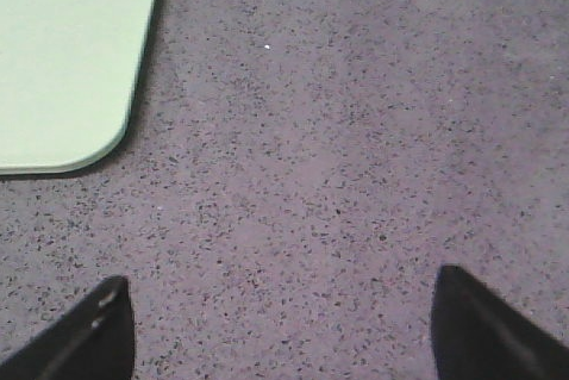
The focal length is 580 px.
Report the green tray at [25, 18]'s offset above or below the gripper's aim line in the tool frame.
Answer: Up 1.4 cm.
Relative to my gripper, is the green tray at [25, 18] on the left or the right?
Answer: Left.
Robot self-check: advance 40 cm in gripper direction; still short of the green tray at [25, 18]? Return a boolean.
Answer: False
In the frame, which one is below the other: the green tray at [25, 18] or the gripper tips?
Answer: The gripper tips.
